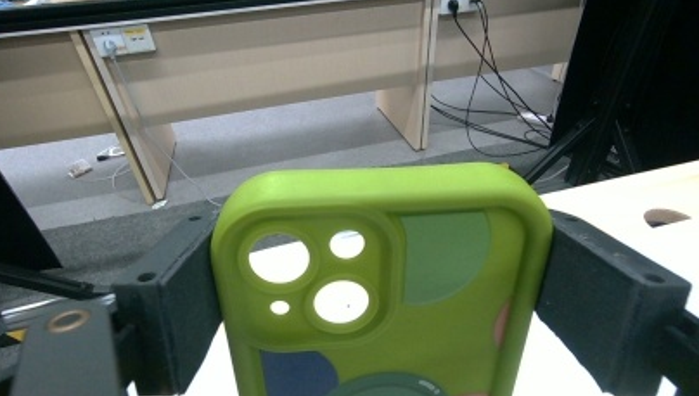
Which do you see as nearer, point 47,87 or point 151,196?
point 47,87

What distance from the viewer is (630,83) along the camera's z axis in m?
1.192

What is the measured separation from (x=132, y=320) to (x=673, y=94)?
59.66 inches

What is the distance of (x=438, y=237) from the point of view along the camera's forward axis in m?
0.077

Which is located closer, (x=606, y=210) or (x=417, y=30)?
(x=606, y=210)

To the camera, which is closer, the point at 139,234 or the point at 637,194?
the point at 637,194

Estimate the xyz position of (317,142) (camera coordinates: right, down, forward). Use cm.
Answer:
(-16.8, -29.0, 197.4)

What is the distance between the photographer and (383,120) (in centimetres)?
213.3

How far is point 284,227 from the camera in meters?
0.073

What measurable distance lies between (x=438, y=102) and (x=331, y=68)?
867 millimetres

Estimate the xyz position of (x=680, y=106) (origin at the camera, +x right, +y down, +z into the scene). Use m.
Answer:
(0.990, -0.274, 1.126)

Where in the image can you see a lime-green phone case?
[386, 287]

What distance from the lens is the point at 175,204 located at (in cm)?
158.6

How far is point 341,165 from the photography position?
1.769 meters

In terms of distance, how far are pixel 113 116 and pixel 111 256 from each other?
51.1cm

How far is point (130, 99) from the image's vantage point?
1.366m

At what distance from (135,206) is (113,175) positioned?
13.62 inches

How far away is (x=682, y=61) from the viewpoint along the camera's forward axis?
109.4cm
